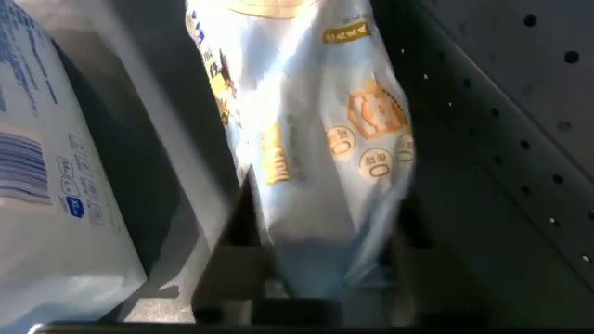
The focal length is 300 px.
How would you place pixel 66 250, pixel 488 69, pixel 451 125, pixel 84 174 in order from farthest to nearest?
pixel 451 125, pixel 488 69, pixel 84 174, pixel 66 250

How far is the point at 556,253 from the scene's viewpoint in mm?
202

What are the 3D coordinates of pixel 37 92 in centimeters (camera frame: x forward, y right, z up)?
(13.5, -11.7, 3.4)

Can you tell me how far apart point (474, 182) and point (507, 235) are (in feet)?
0.135

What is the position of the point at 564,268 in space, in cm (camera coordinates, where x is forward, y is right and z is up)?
(20.0, 17.9, -6.8)

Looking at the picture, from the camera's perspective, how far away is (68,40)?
0.231 m

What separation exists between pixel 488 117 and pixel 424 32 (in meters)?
0.072

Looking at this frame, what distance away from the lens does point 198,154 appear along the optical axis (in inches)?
7.89

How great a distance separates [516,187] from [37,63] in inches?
11.53

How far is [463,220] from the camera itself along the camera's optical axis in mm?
211

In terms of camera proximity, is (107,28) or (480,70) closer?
(480,70)

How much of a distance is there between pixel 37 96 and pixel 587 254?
31.1cm

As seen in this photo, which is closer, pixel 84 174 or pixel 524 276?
pixel 84 174

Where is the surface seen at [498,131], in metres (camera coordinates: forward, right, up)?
(0.195, 0.132, 0.023)

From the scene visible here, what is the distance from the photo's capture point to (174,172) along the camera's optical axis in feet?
0.650

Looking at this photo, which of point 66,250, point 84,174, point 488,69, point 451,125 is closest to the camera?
point 66,250

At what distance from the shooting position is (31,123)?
0.120 m

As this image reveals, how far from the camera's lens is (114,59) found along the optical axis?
0.226m

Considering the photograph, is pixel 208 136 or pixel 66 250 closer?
pixel 66 250

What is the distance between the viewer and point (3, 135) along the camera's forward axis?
0.346 feet

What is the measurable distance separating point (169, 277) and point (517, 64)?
0.232 m

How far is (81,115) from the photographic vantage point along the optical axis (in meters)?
0.178

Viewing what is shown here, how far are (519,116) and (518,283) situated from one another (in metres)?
0.110
